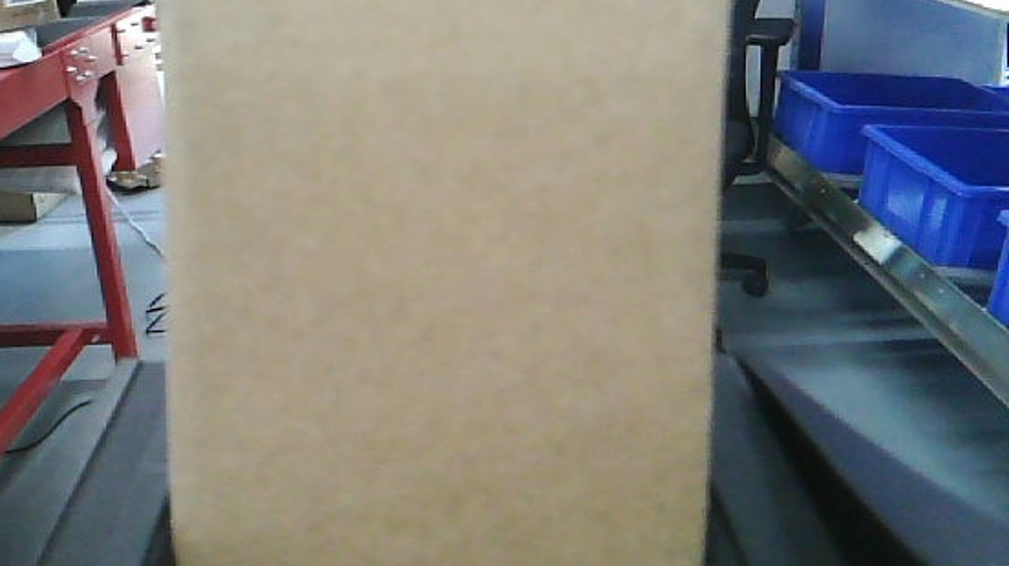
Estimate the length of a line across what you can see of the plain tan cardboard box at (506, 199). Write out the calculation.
Real size ≈ 4.6 cm
Edge pixels: (169, 199), (719, 199)
Size in pixels = 719 - 169 = 550 px
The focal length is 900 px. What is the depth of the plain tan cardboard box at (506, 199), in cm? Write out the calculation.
Distance from the camera = focal length * real size / size in pixels = 900 * 4.6 / 550 = 7.5 cm
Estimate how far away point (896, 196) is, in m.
1.55
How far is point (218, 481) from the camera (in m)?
0.08
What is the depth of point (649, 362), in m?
0.08
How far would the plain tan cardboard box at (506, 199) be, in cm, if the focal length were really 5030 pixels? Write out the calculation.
Distance from the camera = focal length * real size / size in pixels = 5030 * 4.6 / 550 = 42.1 cm
